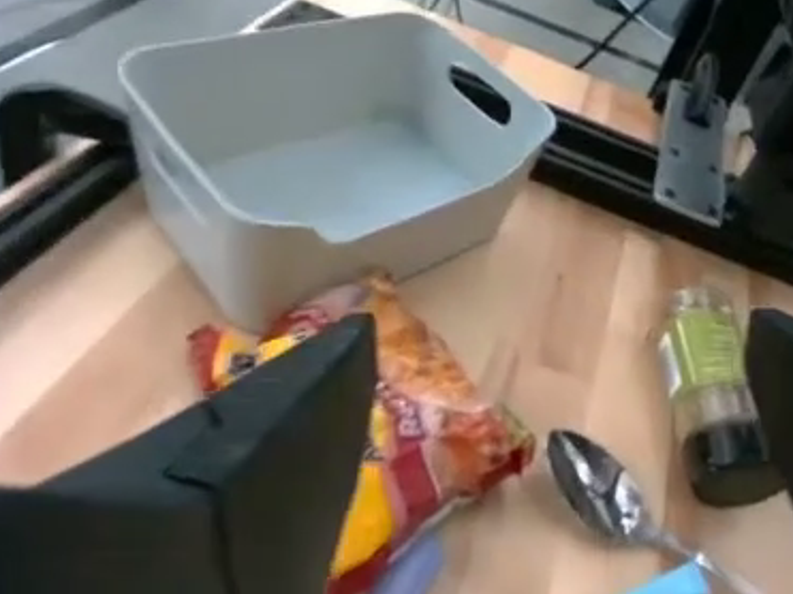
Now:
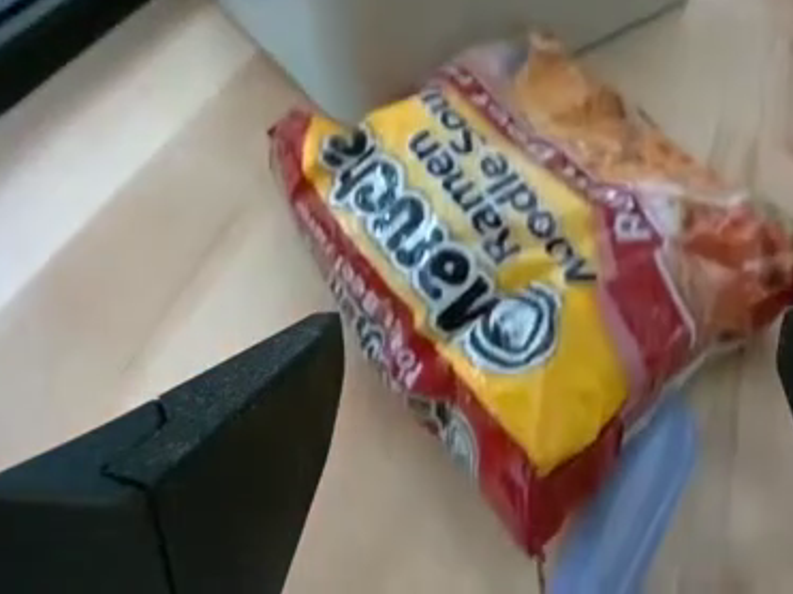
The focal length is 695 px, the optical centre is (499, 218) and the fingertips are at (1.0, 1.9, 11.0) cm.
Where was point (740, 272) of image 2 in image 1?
[475, 455]
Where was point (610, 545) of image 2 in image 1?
out of view
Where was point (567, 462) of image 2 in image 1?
[352, 571]
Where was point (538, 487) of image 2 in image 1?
[333, 584]
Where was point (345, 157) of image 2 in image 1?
[240, 369]
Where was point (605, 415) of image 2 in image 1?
[378, 543]
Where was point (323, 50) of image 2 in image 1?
[233, 283]
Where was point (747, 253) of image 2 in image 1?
[480, 443]
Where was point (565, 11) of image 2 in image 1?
[400, 257]
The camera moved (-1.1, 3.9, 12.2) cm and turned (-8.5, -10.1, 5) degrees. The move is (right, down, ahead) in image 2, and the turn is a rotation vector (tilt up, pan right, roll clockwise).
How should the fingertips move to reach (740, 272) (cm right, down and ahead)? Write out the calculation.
Same point in image 1: (475, 455)
Lens distortion: small
Without the rotation = (475, 455) rotated by (8.5, 10.1, -5) degrees = (613, 342)
Shift in x = 613 - 740 = -127 px
Pixels from centre = 613 - 499 = 114 px
Depth = (focal length * move right - pixels from centre * move ahead) / shift = (695 * (-1.1) - 114 * 12.2) / (-127) = (-764.5 - 1390.8) / (-127) = -2155.3 / (-127) = 17.0 cm
Right of the camera = (x - centre x) * depth / focal length = (740 - 499) * 17.0 / 695 = 5.9 cm
Down from the camera = (y - centre y) * depth / focal length = (272 - 218) * 17.0 / 695 = 1.3 cm
Offset = (right, down, depth) - fingertips = (5.9, 1.3, 17.0) - (1.0, 1.9, 11.0) = (4.9, -0.6, 6.0) cm
Between the fingers? no
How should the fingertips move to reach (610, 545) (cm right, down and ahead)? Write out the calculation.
Same point in image 1: out of view, so can't triangulate
Estimated depth: about 14.4 cm
Right of the camera = (x - centre x) * depth / focal length = (610 - 499) * 14.4 / 695 = 2.3 cm
Down from the camera = (y - centre y) * depth / focal length = (545 - 218) * 14.4 / 695 = 6.8 cm
Offset = (right, down, depth) - fingertips = (2.3, 6.8, 14.4) - (1.0, 1.9, 11.0) = (1.3, 4.9, 3.4) cm
Between the fingers? no
